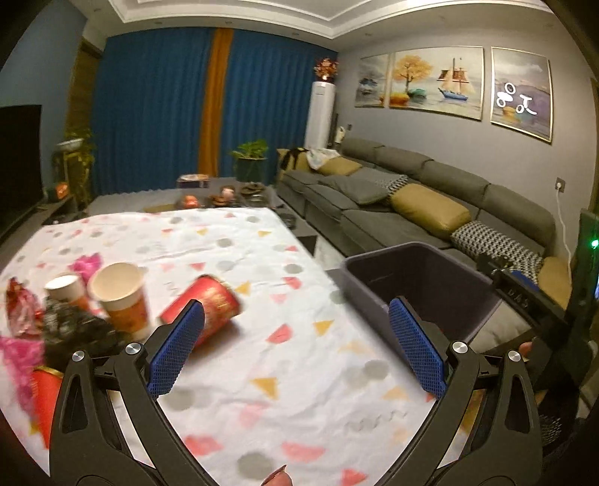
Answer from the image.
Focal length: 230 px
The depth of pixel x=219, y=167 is 303.1cm.
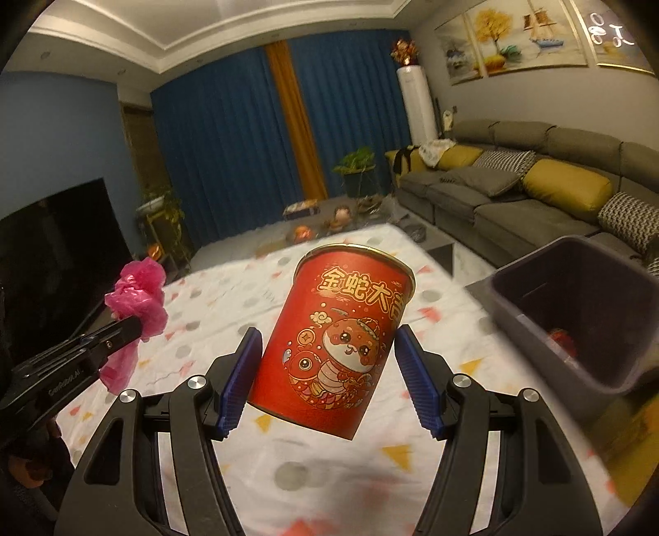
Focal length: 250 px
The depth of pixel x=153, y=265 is 17.3cm.
